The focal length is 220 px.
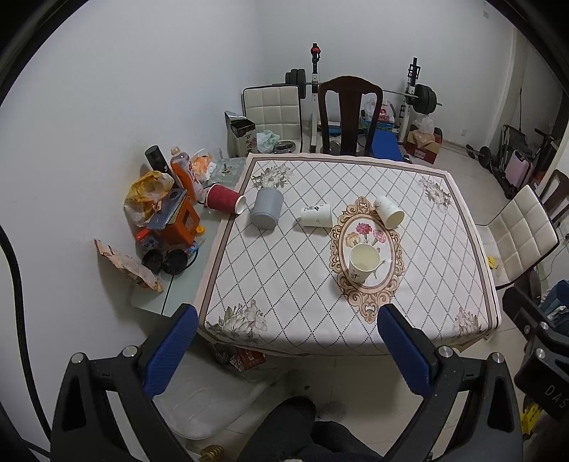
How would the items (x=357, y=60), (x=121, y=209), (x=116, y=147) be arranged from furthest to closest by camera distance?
1. (x=357, y=60)
2. (x=121, y=209)
3. (x=116, y=147)

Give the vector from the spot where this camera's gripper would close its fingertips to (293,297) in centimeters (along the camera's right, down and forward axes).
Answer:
(2.1, 10.5, 39.5)

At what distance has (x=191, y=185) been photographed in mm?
690

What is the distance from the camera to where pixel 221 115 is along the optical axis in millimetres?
1072

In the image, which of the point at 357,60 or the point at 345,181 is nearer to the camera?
the point at 345,181

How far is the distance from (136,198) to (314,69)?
6.444ft

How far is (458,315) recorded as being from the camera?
1.434 feet

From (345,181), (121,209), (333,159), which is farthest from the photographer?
(333,159)

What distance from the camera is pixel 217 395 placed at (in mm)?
526

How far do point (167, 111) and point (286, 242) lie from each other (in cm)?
67.6

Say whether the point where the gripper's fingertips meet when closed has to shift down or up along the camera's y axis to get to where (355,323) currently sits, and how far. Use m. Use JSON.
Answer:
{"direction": "down", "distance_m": 0.162}

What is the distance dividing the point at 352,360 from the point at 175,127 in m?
1.40

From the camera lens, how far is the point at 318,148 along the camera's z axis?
6.837 feet

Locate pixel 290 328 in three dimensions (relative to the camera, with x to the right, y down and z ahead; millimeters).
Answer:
(11, 204, 483)

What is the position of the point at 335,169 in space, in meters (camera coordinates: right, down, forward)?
(0.192, -0.273, 0.786)

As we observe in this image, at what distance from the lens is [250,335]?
484 mm

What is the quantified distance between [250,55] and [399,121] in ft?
5.56

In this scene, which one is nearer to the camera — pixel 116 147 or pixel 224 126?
pixel 116 147

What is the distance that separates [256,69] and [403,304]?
196.4 centimetres

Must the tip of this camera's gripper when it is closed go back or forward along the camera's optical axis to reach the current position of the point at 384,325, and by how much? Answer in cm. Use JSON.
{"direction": "back", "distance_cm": 3.1}

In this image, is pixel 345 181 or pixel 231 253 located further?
pixel 345 181

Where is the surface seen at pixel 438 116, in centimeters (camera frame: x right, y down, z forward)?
(185.1, -150.6, 184.0)

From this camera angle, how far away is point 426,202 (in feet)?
2.19

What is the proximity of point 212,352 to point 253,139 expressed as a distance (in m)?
1.15

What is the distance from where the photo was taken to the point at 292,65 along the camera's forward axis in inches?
66.22

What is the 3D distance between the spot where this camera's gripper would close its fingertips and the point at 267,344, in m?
0.42

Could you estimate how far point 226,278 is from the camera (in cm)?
57.1
